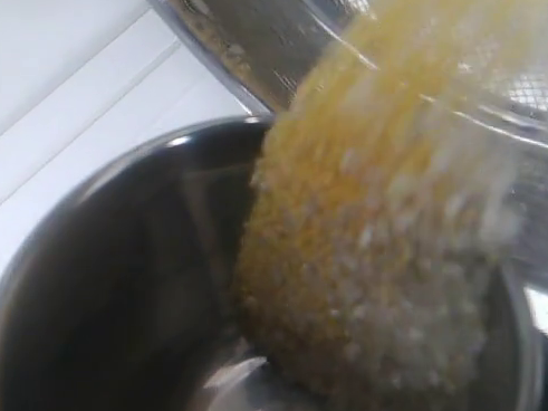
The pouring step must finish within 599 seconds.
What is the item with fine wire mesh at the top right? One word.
Sieve
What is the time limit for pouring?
599 seconds
When you look at this photo, can you tell me which of the two, the sieve near (249, 11) or pixel (150, 18), is positioned farther away from the camera that took it?
pixel (150, 18)
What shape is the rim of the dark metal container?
round, like a circle
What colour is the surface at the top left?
The surface at the top left is white.
